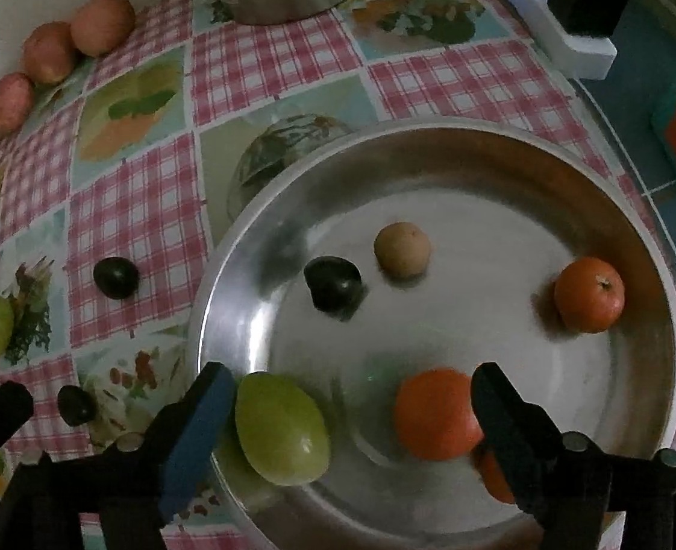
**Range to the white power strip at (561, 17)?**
17.3 centimetres

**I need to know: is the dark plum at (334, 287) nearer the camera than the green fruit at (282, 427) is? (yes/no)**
no

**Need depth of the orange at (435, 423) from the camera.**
13.0 centimetres

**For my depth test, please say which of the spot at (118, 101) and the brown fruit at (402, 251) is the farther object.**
the spot at (118, 101)

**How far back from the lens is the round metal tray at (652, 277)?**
13.0 centimetres

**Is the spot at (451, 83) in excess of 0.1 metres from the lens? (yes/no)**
yes

